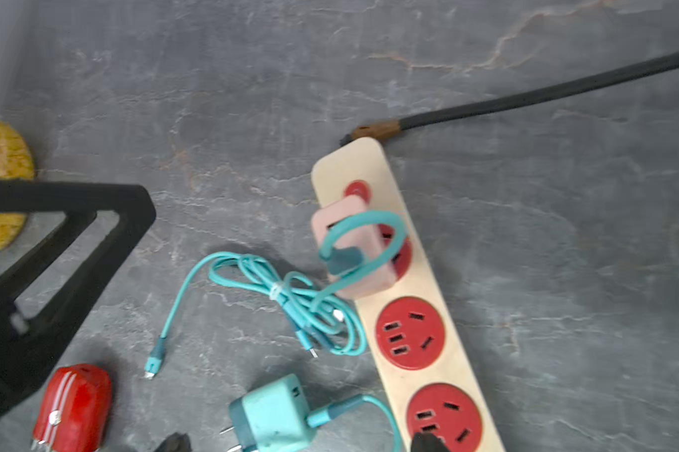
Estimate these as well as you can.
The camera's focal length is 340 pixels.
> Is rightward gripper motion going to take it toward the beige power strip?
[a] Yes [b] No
a
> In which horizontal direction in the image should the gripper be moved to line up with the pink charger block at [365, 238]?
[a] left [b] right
b
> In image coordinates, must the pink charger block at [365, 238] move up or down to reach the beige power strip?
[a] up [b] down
a
